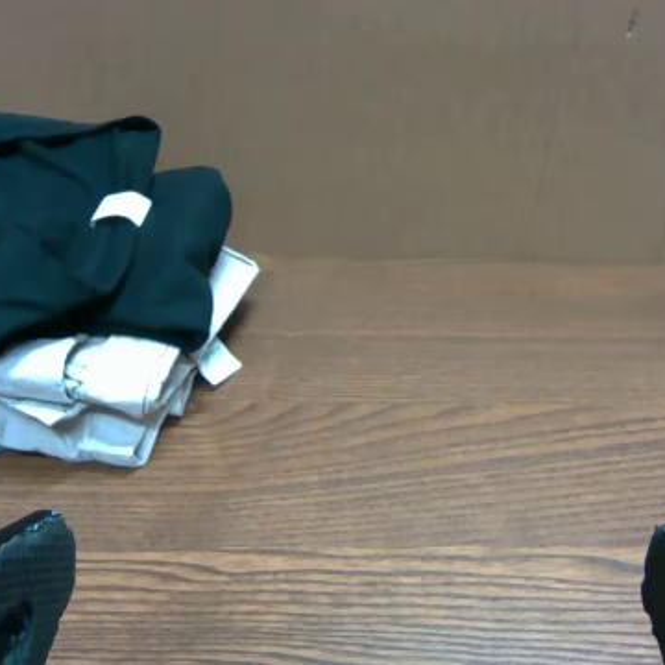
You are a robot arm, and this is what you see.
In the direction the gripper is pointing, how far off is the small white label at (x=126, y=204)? Roughly 12.3 inches.
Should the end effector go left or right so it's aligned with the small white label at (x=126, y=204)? Left.
